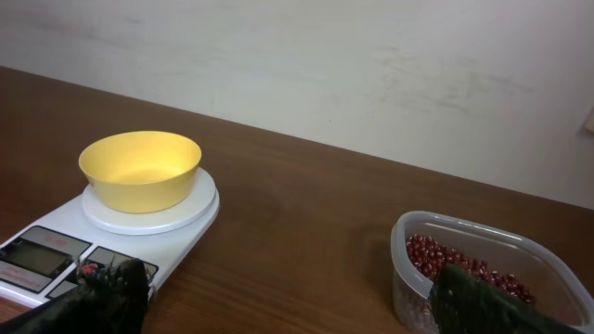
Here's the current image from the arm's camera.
**Question:** If air were blown at the scale at x=94, y=233 from the outside inward toward the photo's middle, which way would the scale at x=94, y=233 be pushed, left or right?
**Answer:** Right

**Question:** Sweeping your eyes across from the left edge, would the scale at x=94, y=233 be seen after or before the midpoint?
**Answer:** Before

